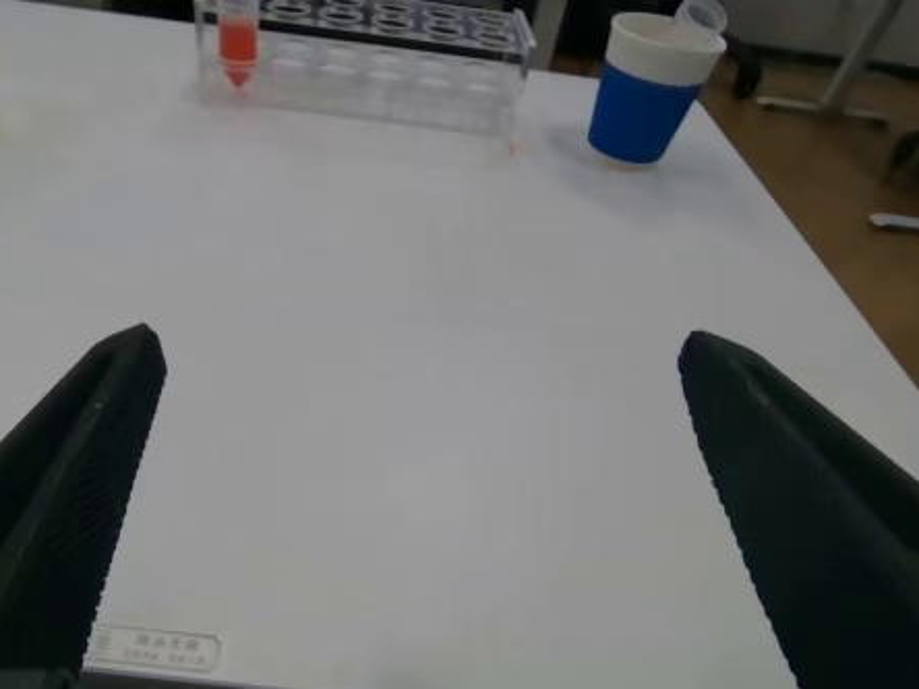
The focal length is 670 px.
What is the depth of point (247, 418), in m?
0.292
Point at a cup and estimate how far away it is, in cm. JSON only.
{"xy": [659, 58], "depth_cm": 44.4}
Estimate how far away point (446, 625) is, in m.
0.236
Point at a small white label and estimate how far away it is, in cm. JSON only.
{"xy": [125, 644], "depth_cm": 21.8}
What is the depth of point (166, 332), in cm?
32.4
